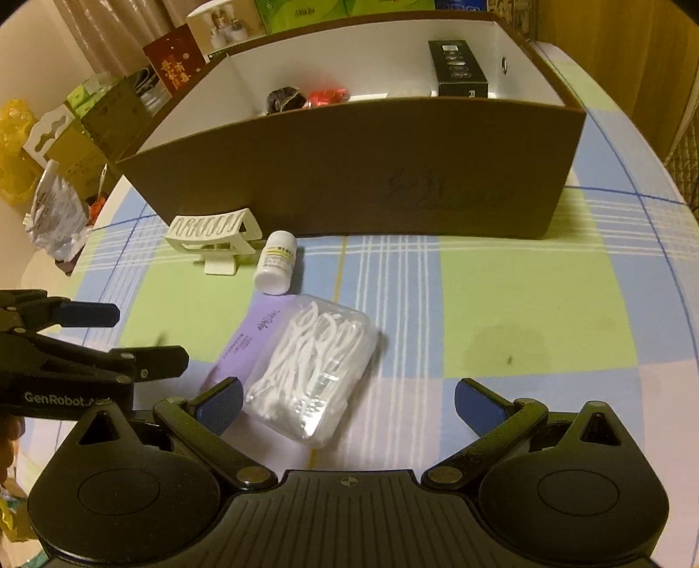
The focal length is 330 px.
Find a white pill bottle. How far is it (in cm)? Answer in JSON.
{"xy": [278, 262], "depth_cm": 23.0}
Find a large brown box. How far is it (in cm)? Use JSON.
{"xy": [350, 175], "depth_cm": 20.1}
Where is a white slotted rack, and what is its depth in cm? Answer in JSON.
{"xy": [214, 236], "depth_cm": 23.8}
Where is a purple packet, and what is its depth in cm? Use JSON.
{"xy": [249, 337], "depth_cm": 21.3}
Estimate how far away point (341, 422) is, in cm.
19.1
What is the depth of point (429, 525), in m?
0.044
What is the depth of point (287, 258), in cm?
23.8
